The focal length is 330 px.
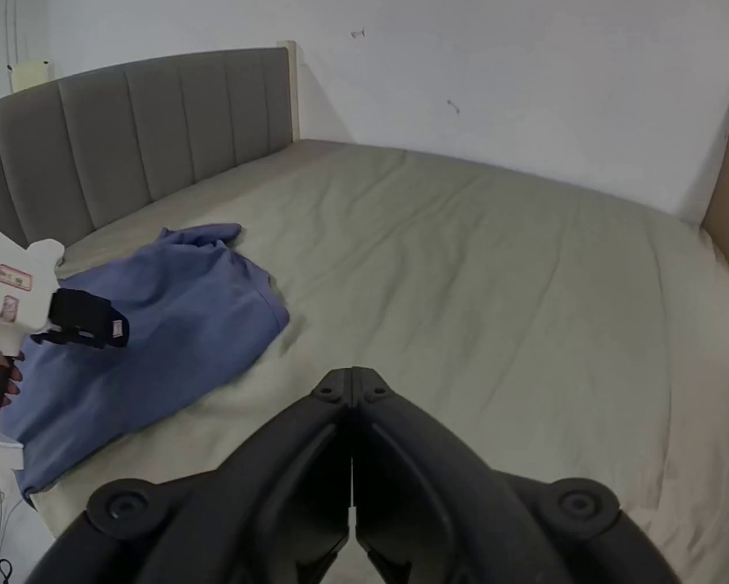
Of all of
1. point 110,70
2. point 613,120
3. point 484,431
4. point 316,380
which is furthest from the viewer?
point 613,120

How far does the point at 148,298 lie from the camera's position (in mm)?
398

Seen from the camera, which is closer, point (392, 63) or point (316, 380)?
point (316, 380)

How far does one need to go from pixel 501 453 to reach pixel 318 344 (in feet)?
0.735

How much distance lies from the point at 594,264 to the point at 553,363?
27.4 centimetres

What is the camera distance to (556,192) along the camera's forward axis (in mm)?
755

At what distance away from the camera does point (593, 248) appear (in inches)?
21.05

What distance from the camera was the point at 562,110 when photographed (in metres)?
0.722

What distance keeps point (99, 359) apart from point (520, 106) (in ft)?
3.595

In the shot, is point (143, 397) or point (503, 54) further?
point (503, 54)

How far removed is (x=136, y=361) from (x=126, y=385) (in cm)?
3.5

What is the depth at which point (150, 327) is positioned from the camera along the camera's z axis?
14.04 inches

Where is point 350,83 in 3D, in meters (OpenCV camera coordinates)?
(-0.043, -0.694, 0.938)

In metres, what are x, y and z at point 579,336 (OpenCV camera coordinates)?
(0.280, 0.068, 0.370)

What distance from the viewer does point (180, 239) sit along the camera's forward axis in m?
0.501

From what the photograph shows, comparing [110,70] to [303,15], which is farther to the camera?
[303,15]

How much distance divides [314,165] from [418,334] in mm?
652

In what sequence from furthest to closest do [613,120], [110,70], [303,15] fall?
[303,15] → [613,120] → [110,70]

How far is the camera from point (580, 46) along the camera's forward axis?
58.7 cm

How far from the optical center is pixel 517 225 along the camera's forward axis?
0.599 metres

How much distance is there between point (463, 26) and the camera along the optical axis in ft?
2.268

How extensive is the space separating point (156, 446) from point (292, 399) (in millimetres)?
144

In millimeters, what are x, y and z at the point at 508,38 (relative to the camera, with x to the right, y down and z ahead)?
(420, -684, 664)
